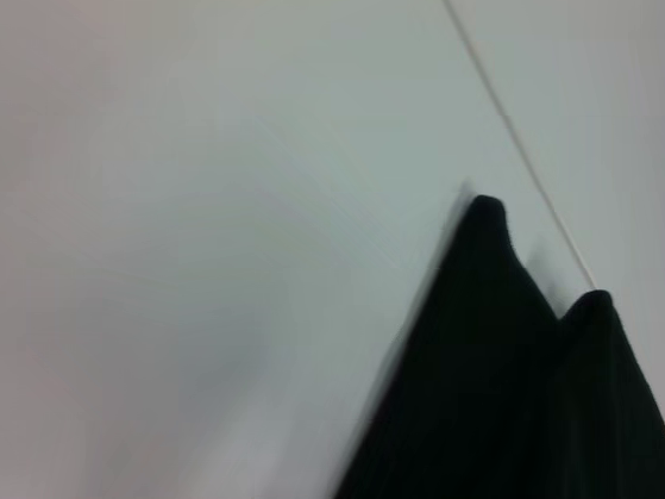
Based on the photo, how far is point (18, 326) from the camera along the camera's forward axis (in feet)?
0.465

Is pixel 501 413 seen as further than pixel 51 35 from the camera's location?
Yes

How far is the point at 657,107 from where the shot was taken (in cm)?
49.1

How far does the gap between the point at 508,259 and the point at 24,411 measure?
199mm

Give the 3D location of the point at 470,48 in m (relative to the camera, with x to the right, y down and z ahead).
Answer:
(0.057, -0.083, 0.302)

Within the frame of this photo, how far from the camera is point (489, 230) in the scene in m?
0.281

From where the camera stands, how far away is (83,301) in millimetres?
153

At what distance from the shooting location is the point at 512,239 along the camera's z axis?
0.303 meters

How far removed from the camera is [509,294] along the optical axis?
285 millimetres

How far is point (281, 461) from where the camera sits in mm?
188

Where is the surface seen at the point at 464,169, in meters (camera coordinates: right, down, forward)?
(0.052, -0.031, 0.286)

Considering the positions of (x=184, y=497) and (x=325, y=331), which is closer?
(x=184, y=497)

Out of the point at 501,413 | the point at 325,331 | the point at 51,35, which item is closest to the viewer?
the point at 51,35

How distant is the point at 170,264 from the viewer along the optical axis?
0.562 ft

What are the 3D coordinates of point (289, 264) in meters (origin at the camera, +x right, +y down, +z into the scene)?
(-0.012, 0.004, 0.202)

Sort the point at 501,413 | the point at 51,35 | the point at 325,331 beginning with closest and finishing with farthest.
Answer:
1. the point at 51,35
2. the point at 325,331
3. the point at 501,413

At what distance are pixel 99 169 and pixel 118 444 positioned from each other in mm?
60

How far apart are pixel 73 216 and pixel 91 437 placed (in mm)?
46

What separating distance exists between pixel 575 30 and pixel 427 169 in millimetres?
186

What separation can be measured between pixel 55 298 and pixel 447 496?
5.58 inches

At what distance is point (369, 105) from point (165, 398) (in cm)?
12.5

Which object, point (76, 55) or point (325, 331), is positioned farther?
point (325, 331)

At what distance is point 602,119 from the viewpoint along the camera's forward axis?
408 mm
